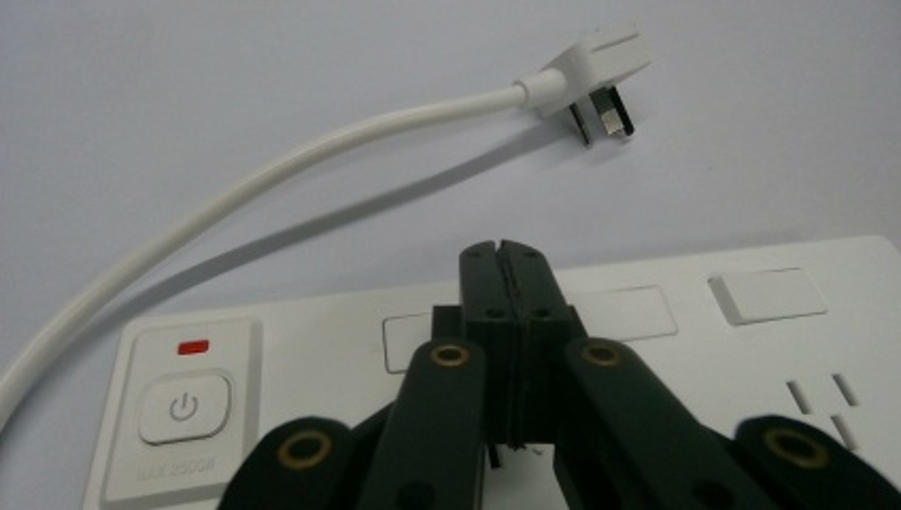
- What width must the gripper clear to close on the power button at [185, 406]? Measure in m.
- 0.018 m
